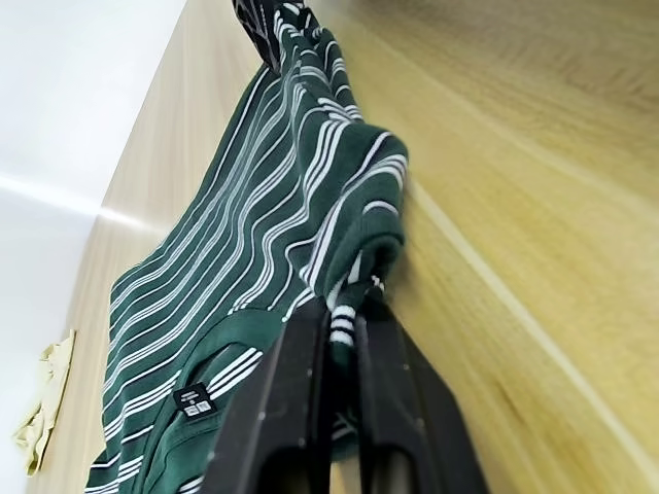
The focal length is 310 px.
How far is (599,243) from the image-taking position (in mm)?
70

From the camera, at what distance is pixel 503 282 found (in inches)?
3.25

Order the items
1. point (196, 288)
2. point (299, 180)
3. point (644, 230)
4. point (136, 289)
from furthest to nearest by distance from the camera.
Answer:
point (136, 289)
point (196, 288)
point (299, 180)
point (644, 230)

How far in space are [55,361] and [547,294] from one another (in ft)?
2.307

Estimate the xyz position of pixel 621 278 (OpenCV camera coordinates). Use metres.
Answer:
(0.061, 0.002, 0.066)

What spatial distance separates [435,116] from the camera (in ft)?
0.370

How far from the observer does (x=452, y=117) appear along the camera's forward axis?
4.23 inches

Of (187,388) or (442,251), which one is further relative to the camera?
(187,388)

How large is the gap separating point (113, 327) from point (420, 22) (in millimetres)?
336

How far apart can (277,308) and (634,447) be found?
0.109 metres

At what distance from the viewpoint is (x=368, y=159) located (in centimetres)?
10.7

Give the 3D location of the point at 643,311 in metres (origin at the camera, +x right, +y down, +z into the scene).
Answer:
(0.062, 0.009, 0.062)

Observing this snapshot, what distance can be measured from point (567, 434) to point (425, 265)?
0.174 ft

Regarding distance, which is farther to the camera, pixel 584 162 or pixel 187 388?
pixel 187 388

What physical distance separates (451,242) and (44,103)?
93.0 centimetres

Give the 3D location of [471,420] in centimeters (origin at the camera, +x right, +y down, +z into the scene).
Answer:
(3.4, 3.9, 8.0)

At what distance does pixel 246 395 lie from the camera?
0.062 metres

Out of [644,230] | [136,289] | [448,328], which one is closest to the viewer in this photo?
[644,230]

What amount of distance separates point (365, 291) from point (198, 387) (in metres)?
0.111

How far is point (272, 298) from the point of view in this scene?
0.134m

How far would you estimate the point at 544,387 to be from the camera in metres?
0.071

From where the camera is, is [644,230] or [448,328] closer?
[644,230]

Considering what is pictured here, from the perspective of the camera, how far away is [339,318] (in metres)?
0.079
